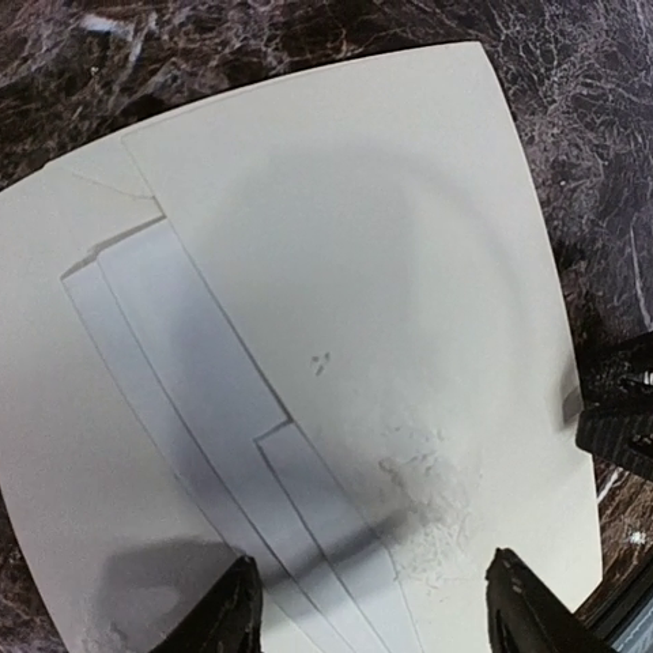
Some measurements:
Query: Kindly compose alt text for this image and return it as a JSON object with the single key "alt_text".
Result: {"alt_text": "Large off-white flat item with pale bluish-grey strips on a dark marbled surface, with black gripper parts at the lower edge"}
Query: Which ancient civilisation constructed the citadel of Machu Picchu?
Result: The Inca civilisation constructed Machu Picchu.
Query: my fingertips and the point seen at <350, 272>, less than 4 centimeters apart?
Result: no
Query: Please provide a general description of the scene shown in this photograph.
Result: A large, flat, off-white item with pale bluish-grey strips along part of it lies on a dark, marbled surface with light veins. Its face shows faint shadows and a rough, marked patch. Black gripper parts are visible at the lower edge, and another dark object appears at the right.
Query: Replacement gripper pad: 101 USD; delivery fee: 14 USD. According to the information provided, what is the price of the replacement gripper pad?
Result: 101 USD
